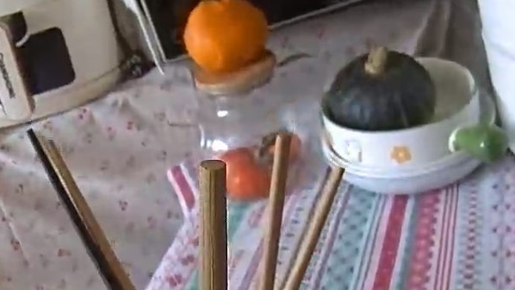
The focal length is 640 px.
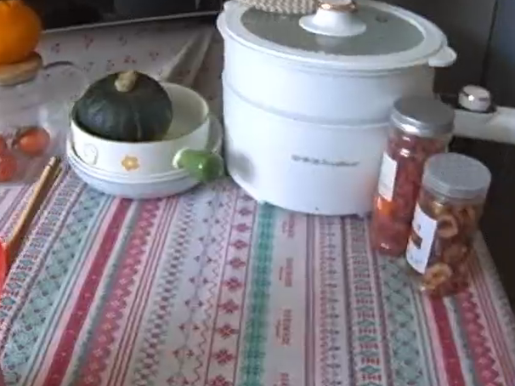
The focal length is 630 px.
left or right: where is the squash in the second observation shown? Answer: left
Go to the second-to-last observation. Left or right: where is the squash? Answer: right
